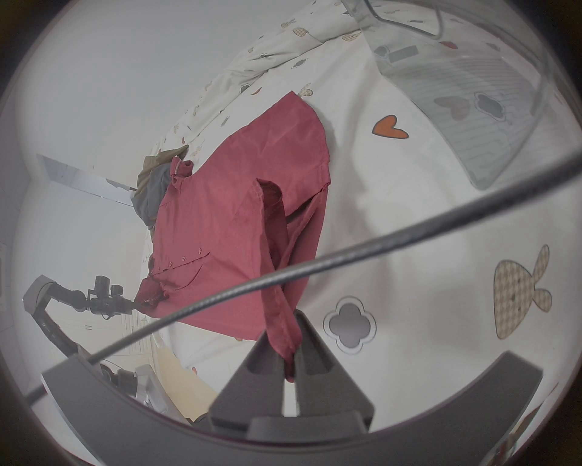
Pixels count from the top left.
Operator: which one closer to camera, pixel (337, 305) or pixel (320, 244)?
Robot: pixel (337, 305)
Operator: which one closer to camera, pixel (223, 183) or pixel (382, 318)?
Robot: pixel (382, 318)
Operator: which one closer to camera, pixel (393, 284) or pixel (295, 107)?
Robot: pixel (393, 284)
Operator: Could you check if pixel (387, 366) is closer to the camera than 50 millimeters?
Robot: no
